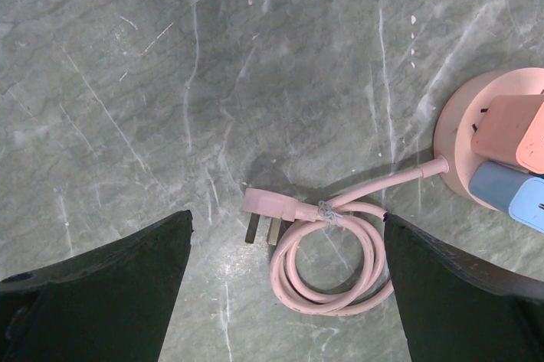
* **end effector advance needed to reach the round pink socket hub:** 4in
* **the blue charger block at [536, 203] left-right offset from the gripper axis:** 6in to the right
* **gripper lateral delta to the round pink socket hub:** 6in to the right
